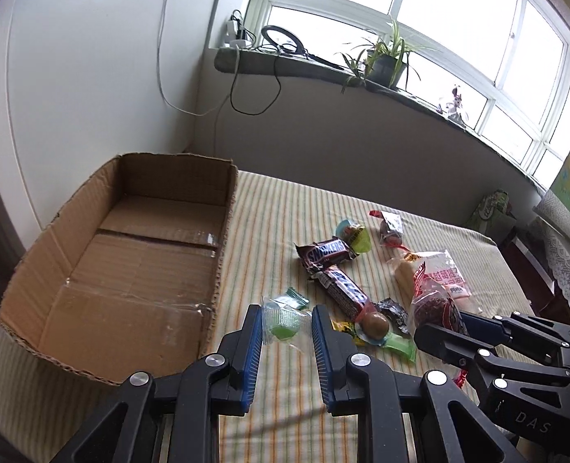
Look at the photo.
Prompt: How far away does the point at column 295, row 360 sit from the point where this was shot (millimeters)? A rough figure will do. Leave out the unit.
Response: 192

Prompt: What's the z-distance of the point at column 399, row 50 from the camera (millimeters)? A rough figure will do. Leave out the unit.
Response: 586

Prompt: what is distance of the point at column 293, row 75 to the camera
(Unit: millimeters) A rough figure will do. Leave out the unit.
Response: 629

